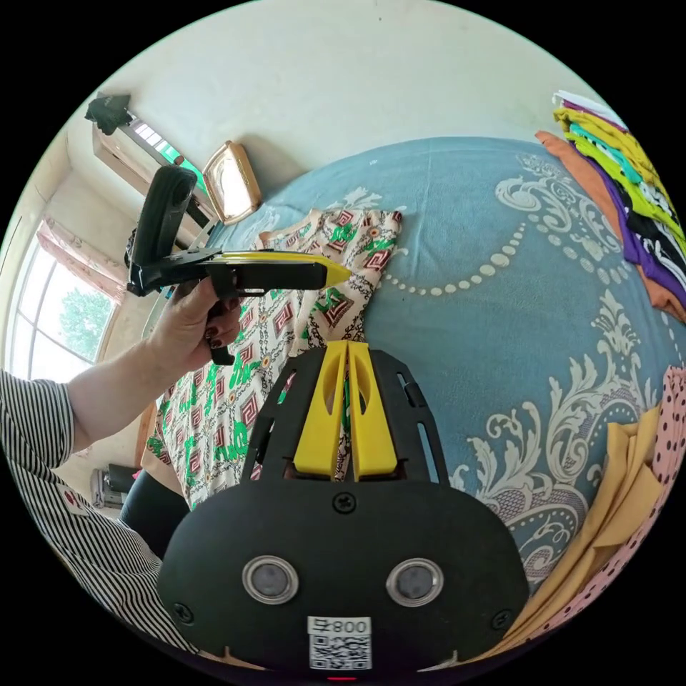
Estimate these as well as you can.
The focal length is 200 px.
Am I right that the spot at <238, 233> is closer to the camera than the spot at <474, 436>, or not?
no
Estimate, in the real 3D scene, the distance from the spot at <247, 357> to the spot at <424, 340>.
About 23.9 cm, straight-line.
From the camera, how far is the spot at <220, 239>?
Roughly 76.6 cm.
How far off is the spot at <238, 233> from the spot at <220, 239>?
Somewhere around 22.5 cm.
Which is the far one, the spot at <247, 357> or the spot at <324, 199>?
The spot at <324, 199> is more distant.
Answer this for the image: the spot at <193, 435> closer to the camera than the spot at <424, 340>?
no
